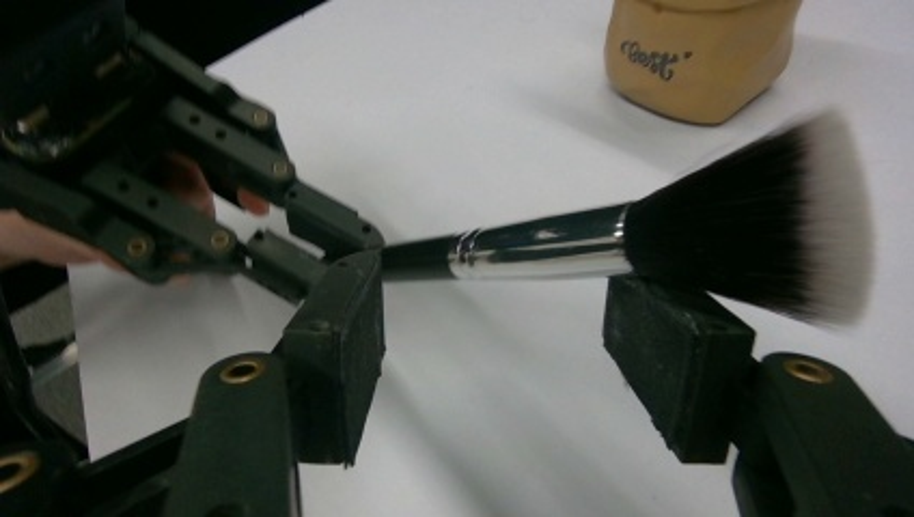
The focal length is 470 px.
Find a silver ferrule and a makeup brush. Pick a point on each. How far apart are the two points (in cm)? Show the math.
Silver ferrule: pixel (563, 246), depth ≈ 8.0 cm
Makeup brush: pixel (751, 231), depth ≈ 6.0 cm
Offset in the image plane ≈ 2.0 cm
Depth offset = 8.0 - 6.0 = 2.0 cm
Total distance = √(offset in the image plane² + depth offset²) = √(2.0² + 2.0²) = 2.8 cm
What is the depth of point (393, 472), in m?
0.16
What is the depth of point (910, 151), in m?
0.19
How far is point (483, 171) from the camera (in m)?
0.25
